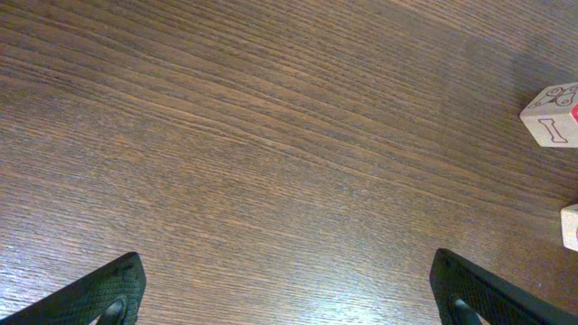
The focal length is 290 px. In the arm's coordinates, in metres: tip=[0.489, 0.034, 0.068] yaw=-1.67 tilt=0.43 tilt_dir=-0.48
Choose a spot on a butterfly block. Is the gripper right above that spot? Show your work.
Butterfly block: pixel (548, 116)
Where the gripper would land: (266, 213)
Gap right in the picture: about 0.169 m
Gap up in the picture: about 0.059 m
Picture right, in the arm's axes = (cos(yaw), sin(yaw)) = (cos(-1.67), sin(-1.67)) = (-0.099, -0.995)
Picture up, in the arm's axes = (-sin(yaw), cos(yaw)) = (0.995, -0.099)
Move = gap right * picture right + gap up * picture up = 0.169 * (-0.099, -0.995) + 0.059 * (0.995, -0.099) = (0.042, -0.174) m
Goal = tip + move = (0.489, 0.034) + (0.042, -0.174) = (0.531, -0.140) m
Length of the move = sqrt(0.042^2 + (-0.174)^2) = 0.179 m
Lined up (within 0.02 m)? 0.179 >= 0.02, so no
